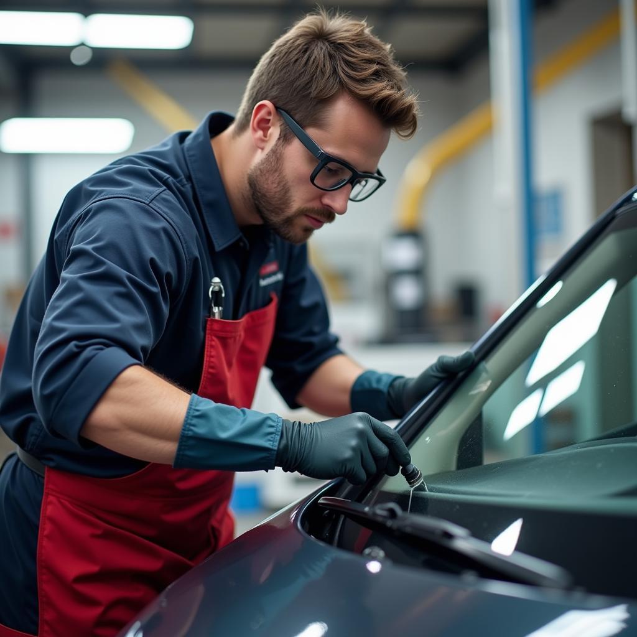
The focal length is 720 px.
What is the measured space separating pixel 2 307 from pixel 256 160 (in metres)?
8.07

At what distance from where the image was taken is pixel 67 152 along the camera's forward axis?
8023 mm

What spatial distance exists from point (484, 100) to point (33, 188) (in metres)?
5.82

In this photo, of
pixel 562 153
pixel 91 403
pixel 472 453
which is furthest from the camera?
pixel 562 153

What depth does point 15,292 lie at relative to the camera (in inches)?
316

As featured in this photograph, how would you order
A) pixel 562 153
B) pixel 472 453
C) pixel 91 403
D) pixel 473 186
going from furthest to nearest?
1. pixel 473 186
2. pixel 562 153
3. pixel 472 453
4. pixel 91 403

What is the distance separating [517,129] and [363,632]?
3.00m

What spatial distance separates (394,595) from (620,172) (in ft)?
22.4

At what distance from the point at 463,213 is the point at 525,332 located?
8945 mm

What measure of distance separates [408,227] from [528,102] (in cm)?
369

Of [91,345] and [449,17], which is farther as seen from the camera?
[449,17]

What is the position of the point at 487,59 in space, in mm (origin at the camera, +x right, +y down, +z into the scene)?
(2066, -3170, 8781)

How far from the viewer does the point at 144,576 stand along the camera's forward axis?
1207mm

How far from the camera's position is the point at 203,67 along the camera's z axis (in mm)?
9227

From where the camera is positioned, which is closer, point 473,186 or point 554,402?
point 554,402

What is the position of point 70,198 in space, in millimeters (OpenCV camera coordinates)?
(-407, -197, 1178)

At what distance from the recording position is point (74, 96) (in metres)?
9.10

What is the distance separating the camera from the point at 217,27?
312 inches

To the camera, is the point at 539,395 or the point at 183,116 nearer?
the point at 539,395

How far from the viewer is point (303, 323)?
161cm

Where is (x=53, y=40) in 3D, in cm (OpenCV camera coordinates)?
(-229, -240, 620)

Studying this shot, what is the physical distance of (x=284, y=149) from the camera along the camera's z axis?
1.26 m

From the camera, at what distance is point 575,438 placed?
1.12 metres
